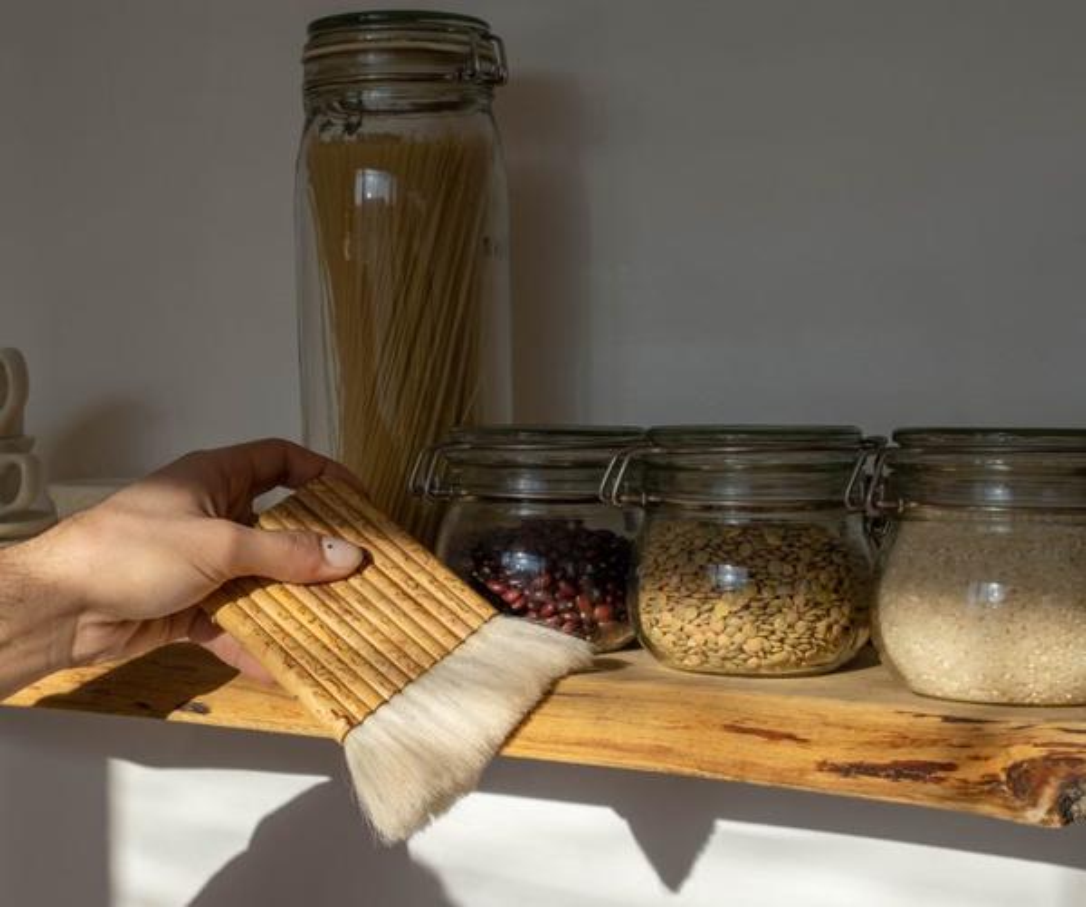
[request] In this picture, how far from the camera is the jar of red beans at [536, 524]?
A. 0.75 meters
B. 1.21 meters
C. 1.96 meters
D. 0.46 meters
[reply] B.
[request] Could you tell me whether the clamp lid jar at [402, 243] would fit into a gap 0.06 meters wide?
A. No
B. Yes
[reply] A.
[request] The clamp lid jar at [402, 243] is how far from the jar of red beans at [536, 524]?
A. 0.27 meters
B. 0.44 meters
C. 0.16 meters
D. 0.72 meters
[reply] C.
